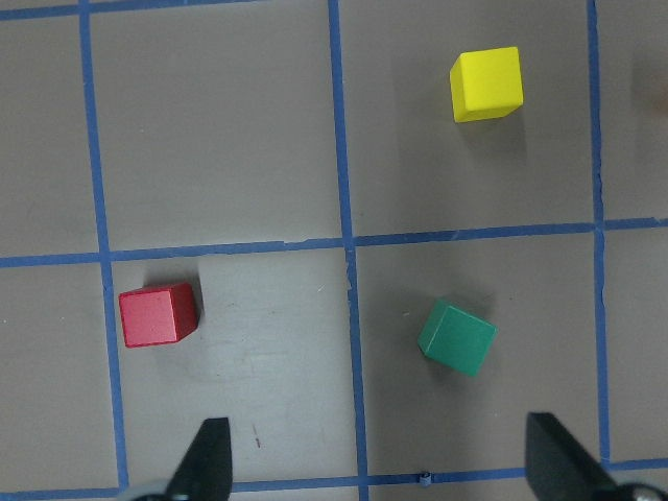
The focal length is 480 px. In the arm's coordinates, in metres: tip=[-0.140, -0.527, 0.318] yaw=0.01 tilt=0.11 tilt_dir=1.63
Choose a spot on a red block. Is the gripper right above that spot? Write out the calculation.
Red block: pixel (159, 315)
Where the gripper would land: (354, 308)
Gap right in the picture ≈ -0.173 m
Gap up in the picture ≈ 0.004 m
Picture right, in the arm's axes = (cos(yaw), sin(yaw)) = (cos(0.01), sin(0.01)) = (1.000, 0.010)
Picture up, in the arm's axes = (-sin(yaw), cos(yaw)) = (-0.010, 1.000)
Move = gap right × picture right + gap up × picture up = -0.173 × (1.000, 0.010) + 0.004 × (-0.010, 1.000) = (-0.173, 0.002) m
Target = tip + move = (-0.140, -0.527) + (-0.173, 0.002) = (-0.313, -0.525) m
Length of the move = √((-0.173)² + 0.002²) = 0.173 m
Lined up (within 0.02 m)? 0.173 ≥ 0.02, so no
